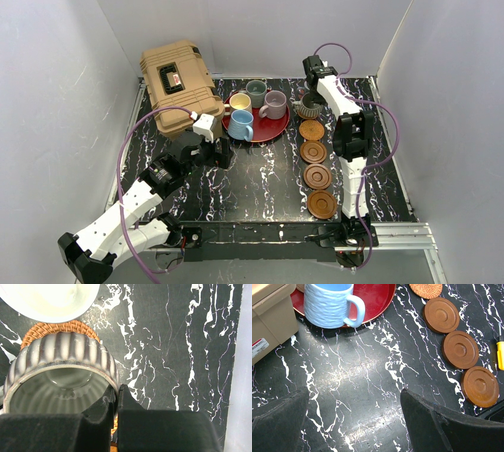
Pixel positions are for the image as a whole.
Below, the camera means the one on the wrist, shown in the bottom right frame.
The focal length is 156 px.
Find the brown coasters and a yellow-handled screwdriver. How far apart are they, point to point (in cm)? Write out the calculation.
Brown coasters: pixel (460, 349), depth ≈ 42.5 cm
Yellow-handled screwdriver: pixel (502, 355), depth ≈ 43.6 cm
Difference in the image plane ≈ 12.8 cm
Depth difference = 43.6 − 42.5 = 1.1 cm
Distance = √(difference in the image plane² + depth difference²) = √(12.8² + 1.1²) = 12.8 cm
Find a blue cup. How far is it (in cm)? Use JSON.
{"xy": [329, 303], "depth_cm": 28.5}
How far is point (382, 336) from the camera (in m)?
0.40
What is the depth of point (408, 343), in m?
0.41
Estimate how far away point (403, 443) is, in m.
0.35
